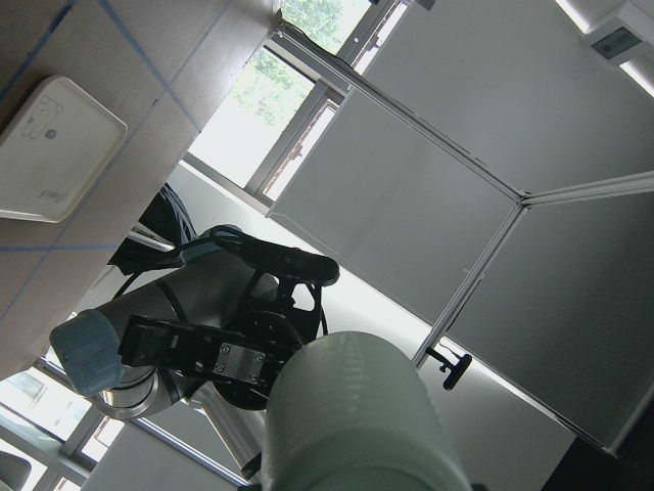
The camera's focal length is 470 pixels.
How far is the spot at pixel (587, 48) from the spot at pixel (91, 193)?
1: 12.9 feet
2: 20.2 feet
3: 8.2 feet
3
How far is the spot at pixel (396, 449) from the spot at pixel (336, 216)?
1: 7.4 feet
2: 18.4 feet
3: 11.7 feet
1
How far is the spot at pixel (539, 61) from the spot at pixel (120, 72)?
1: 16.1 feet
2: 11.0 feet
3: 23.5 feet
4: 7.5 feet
4
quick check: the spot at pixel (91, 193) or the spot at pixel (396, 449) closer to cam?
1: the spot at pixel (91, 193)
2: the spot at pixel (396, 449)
2
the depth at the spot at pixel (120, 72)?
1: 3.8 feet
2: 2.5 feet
2
